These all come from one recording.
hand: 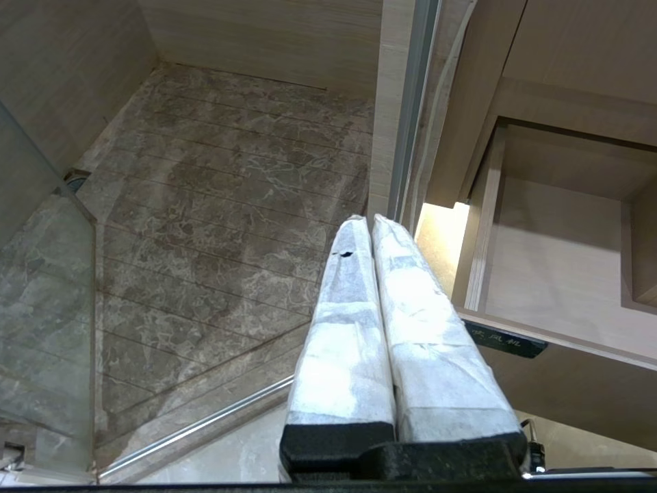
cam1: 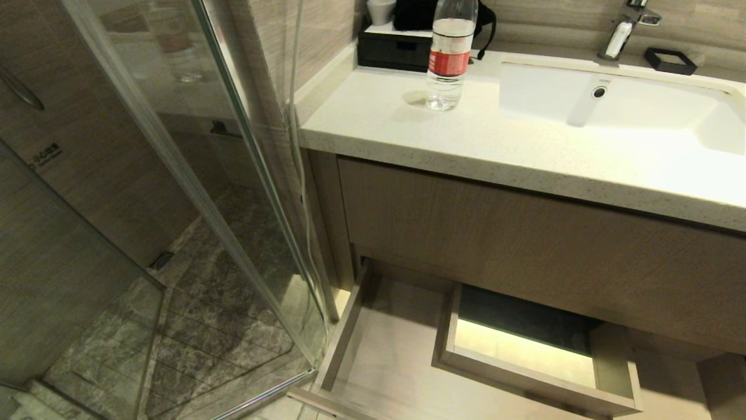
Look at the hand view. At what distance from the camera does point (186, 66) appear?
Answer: 129.3 cm
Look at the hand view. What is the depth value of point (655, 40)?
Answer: 48.3 cm
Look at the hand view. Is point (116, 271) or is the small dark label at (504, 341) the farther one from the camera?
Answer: point (116, 271)
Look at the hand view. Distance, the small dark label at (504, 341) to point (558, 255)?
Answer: 31.2 cm
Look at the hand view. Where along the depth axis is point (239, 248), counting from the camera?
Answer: 95.6 cm
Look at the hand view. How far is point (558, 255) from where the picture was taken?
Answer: 69.5 cm
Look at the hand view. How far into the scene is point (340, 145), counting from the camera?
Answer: 112.0 cm
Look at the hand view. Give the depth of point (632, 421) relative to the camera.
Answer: 54.9 cm
